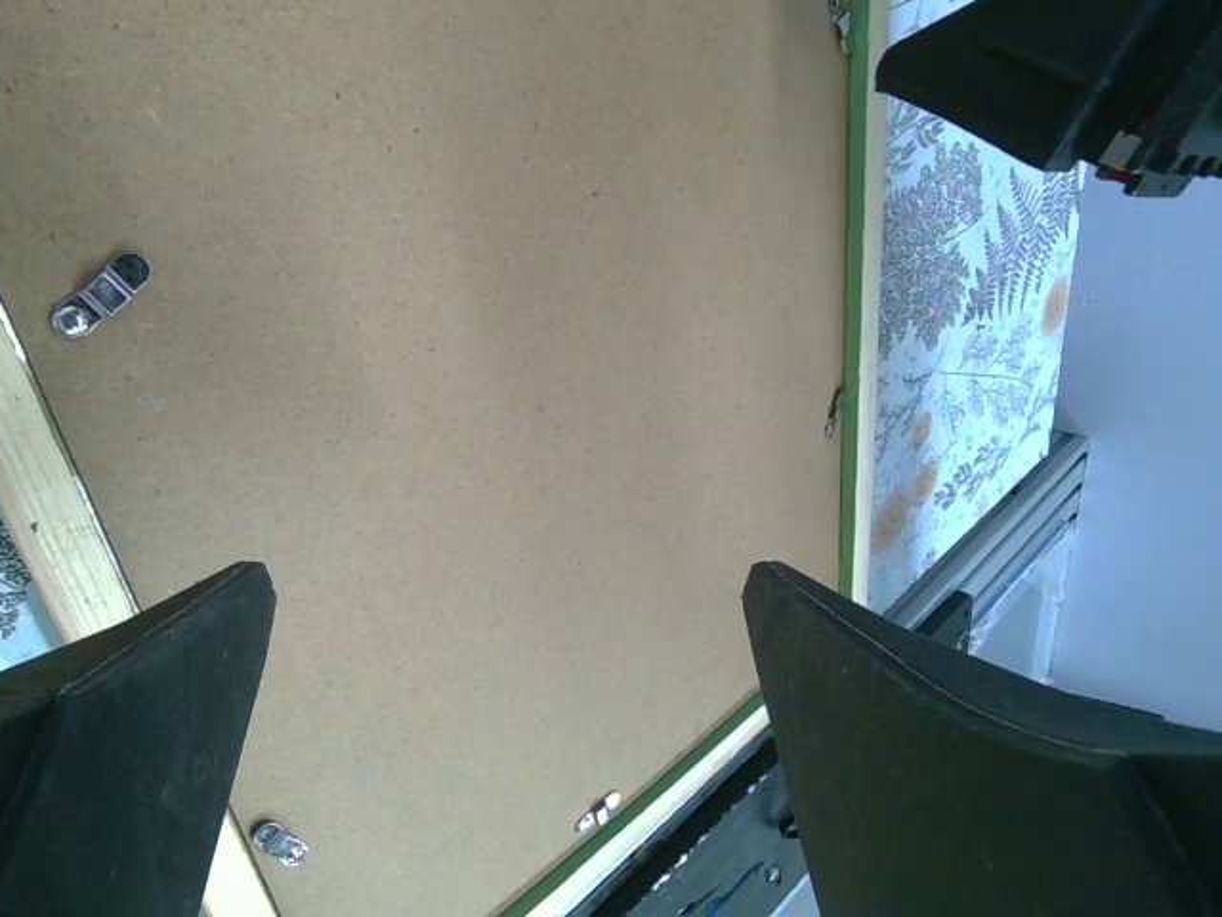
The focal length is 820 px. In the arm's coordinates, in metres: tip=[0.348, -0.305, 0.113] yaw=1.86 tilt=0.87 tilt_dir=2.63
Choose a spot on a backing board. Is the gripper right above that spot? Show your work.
Backing board: pixel (461, 377)
Going straight down, the gripper lands at: (291, 458)
Error right in the picture ≈ 0.054 m
Error up in the picture ≈ 0.015 m
Picture right, in the arm's axes = (cos(yaw), sin(yaw)) = (cos(1.86), sin(1.86)) = (-0.285, 0.958)
Picture up, in the arm's axes = (-sin(yaw), cos(yaw)) = (-0.958, -0.285)
Move = error right × picture right + error up × picture up = 0.054 × (-0.285, 0.958) + 0.015 × (-0.958, -0.285) = (-0.030, 0.047) m
Target = tip + move = (0.348, -0.305) + (-0.030, 0.047) = (0.318, -0.258) m
Distance to move = √((-0.030)² + 0.047²) = 0.056 m
Lined up (within 0.02 m)? 0.056 ≥ 0.02, so no
